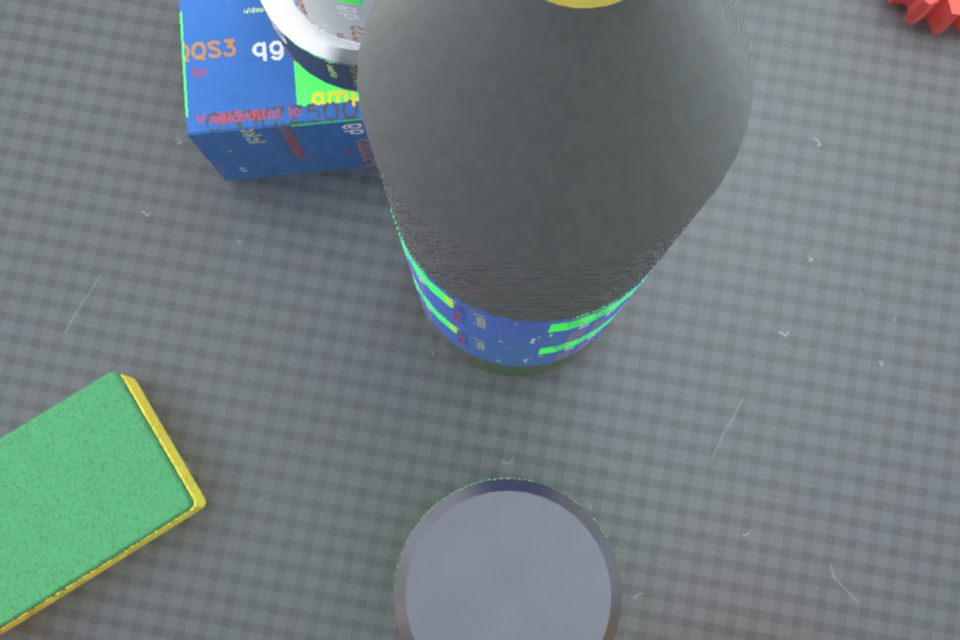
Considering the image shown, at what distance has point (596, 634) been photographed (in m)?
0.329

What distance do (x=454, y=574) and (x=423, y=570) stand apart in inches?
0.40

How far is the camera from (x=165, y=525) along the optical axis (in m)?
0.425

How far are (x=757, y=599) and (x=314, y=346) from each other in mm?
219

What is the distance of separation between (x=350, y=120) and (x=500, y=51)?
0.233 metres

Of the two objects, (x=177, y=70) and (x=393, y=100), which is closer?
(x=393, y=100)

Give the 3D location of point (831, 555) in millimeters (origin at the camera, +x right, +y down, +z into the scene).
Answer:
(150, 100, 440)

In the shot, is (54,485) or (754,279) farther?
(754,279)

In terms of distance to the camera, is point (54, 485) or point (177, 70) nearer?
point (54, 485)

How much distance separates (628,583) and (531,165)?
283mm

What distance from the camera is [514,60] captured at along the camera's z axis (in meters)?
0.181

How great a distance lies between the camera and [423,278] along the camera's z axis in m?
0.317

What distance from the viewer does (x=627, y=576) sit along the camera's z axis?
439 millimetres

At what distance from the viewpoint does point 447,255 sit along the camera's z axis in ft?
0.805

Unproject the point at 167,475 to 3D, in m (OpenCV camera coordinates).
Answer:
(-0.127, 0.063, 0.421)

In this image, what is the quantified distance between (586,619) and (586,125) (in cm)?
19.2

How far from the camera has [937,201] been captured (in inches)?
18.28

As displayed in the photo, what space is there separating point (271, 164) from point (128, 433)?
129 mm

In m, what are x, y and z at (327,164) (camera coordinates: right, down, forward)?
(-0.067, -0.069, 0.456)

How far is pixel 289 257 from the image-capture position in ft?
1.510

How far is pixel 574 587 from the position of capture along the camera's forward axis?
13.03 inches

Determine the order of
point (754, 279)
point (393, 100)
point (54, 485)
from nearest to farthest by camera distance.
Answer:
point (393, 100) < point (54, 485) < point (754, 279)

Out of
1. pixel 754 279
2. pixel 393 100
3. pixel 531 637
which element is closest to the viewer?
pixel 393 100
